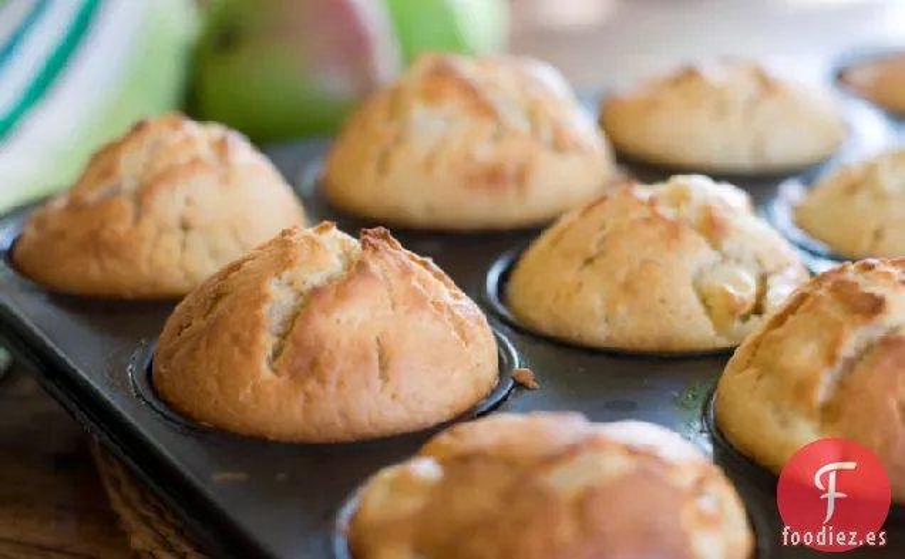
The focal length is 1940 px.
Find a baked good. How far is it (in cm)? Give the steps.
Position in the image: (326, 342)
Edges: (158, 347), (494, 339)
Size in pixels = √((494 - 158)² + (347 - 339)²) = 336 px
Actual size ≈ 7.0 cm
Depth = focal length · actual size / size in pixels = 1940 · 7.0 / 336 = 40.4 cm
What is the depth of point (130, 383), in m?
0.419
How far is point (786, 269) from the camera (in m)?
0.458
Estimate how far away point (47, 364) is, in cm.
43.8
